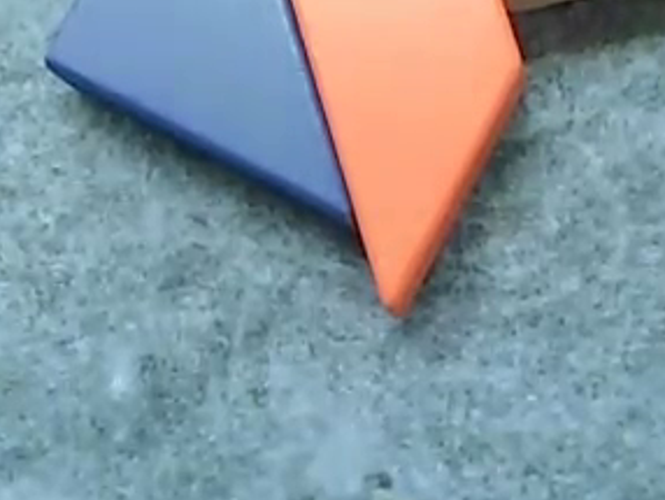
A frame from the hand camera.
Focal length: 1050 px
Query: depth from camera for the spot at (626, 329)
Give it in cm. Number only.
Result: 13.2
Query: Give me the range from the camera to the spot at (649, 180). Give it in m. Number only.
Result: 0.135
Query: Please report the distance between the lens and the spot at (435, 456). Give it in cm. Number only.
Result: 13.5
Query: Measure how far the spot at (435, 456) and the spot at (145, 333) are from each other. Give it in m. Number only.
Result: 0.044
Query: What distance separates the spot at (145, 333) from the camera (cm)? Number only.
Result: 14.6
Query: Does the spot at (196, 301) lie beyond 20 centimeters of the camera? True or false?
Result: False
